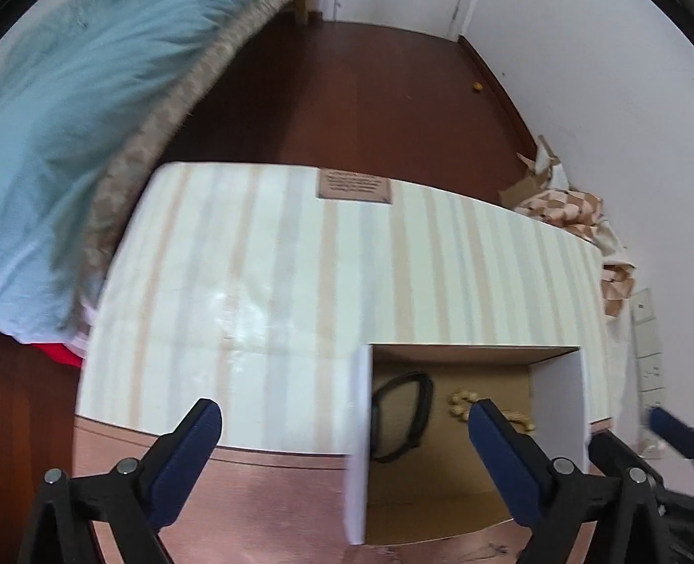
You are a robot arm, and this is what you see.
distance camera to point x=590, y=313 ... 0.281 meters
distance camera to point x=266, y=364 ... 0.225 meters
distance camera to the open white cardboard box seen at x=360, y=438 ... 0.147 meters
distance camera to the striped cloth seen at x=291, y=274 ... 0.257 meters
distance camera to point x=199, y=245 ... 0.259 meters
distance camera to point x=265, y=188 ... 0.291 meters
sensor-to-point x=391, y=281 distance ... 0.264 meters
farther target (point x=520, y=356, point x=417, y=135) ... Point x=417, y=135
